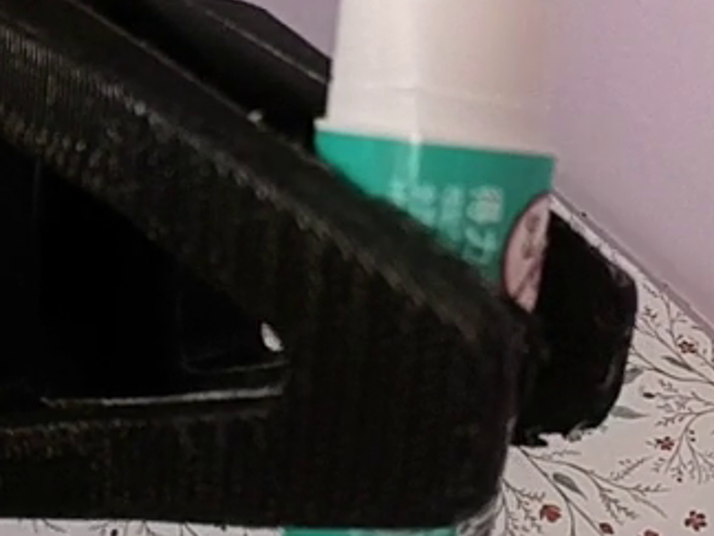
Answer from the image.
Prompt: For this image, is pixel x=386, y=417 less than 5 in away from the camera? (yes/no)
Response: Yes

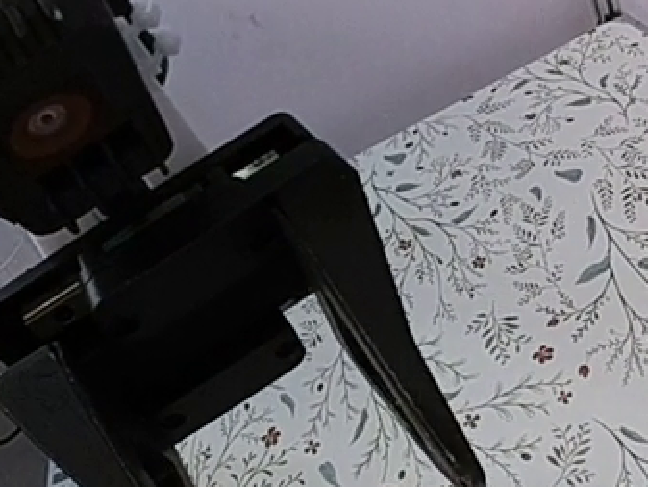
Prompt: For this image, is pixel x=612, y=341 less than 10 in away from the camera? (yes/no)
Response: No

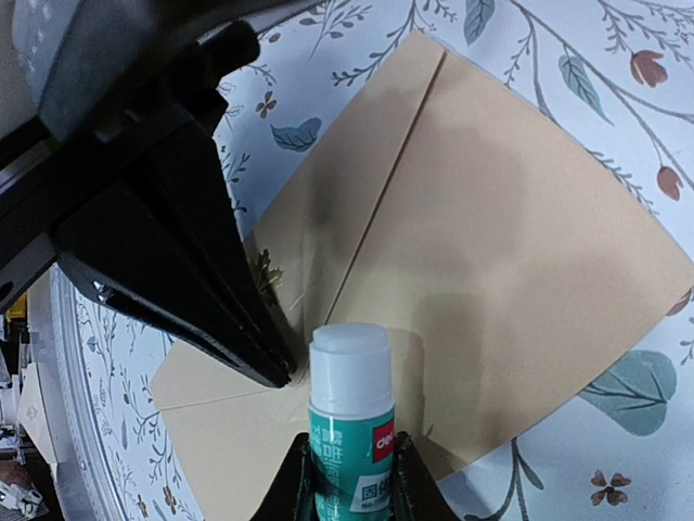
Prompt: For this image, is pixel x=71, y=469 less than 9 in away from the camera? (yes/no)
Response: No

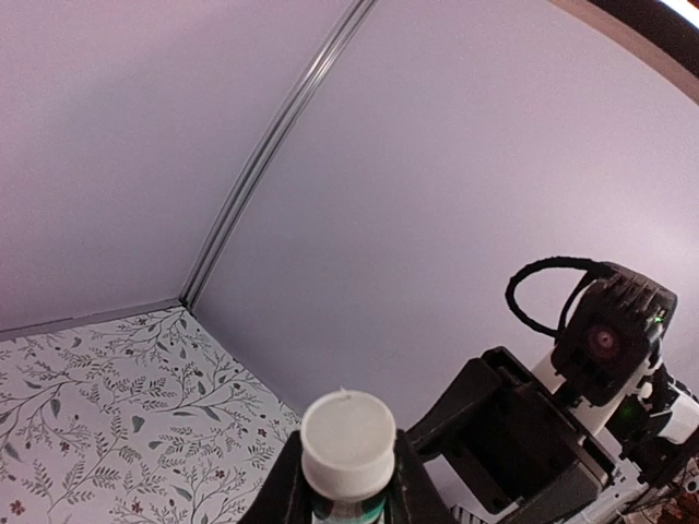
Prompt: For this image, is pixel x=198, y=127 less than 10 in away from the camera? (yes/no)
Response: No

